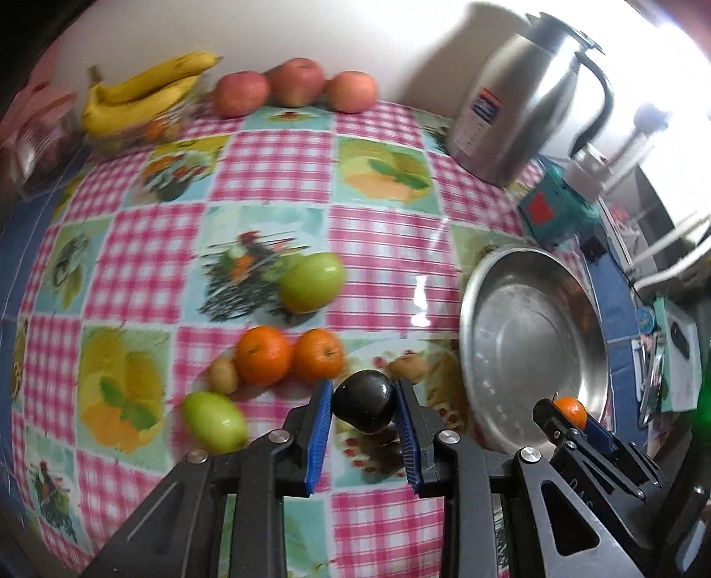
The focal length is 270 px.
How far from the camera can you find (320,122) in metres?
0.29

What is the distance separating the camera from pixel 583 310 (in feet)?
0.84

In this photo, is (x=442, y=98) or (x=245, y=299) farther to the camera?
(x=442, y=98)

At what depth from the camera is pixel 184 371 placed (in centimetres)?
17.7

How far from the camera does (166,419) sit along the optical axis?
16.1 cm

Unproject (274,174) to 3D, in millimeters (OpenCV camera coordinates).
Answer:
(-89, -144, 248)

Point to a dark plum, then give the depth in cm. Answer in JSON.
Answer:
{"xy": [365, 407], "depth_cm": 11.2}

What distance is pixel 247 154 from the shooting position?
0.25 metres

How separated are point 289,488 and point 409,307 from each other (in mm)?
185

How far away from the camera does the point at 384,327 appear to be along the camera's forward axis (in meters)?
0.22

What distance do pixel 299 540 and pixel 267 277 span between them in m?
0.21

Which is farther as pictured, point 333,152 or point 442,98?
point 442,98

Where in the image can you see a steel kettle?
(520, 102)

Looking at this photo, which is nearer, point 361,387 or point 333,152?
point 361,387

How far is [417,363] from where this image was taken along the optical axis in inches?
7.69

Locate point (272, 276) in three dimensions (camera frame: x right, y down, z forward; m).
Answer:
(-0.073, -0.030, 0.216)

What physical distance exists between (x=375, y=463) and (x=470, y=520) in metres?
0.15

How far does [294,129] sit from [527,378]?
0.39 meters

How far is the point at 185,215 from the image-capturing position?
0.22 m
